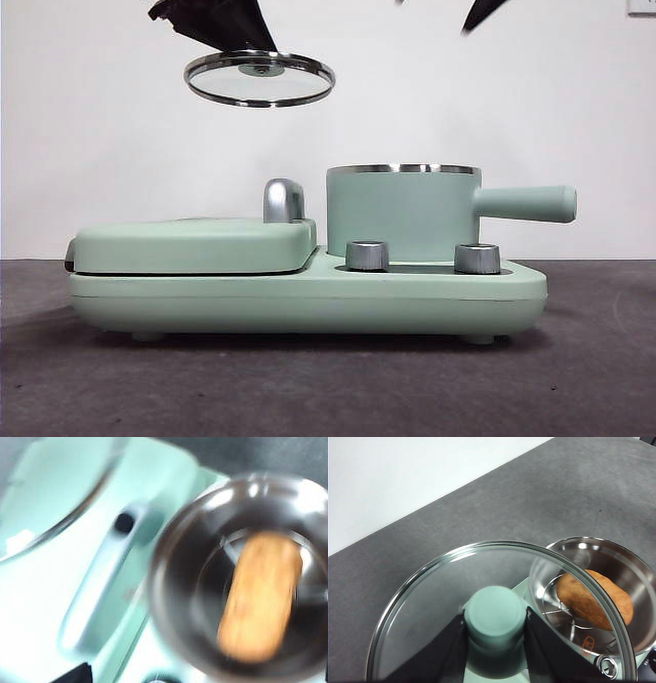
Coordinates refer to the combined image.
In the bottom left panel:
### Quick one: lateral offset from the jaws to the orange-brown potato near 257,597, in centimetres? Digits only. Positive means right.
+3.2

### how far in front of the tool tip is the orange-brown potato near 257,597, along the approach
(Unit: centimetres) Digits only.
13.6

